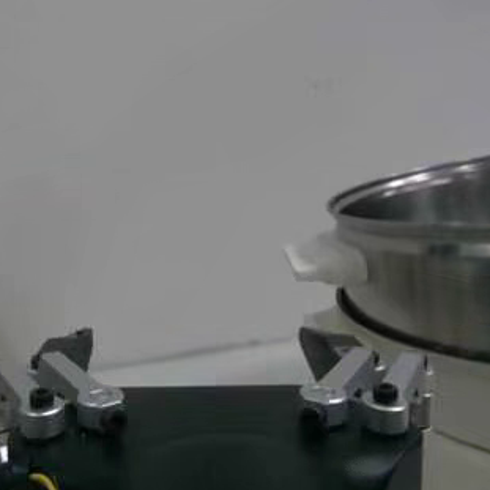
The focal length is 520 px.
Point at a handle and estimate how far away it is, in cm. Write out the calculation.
Position in the image: (325, 260)
Opposite edges: (287, 257), (363, 257)
Span in the image = 363 - 287 = 76 px
Real span ≈ 5.2 cm
Depth = focal length · real span / span in the image = 520 · 5.2 / 76 = 35.6 cm
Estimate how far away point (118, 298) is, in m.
0.716
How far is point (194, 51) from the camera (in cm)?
66.4
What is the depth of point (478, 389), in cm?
27.4
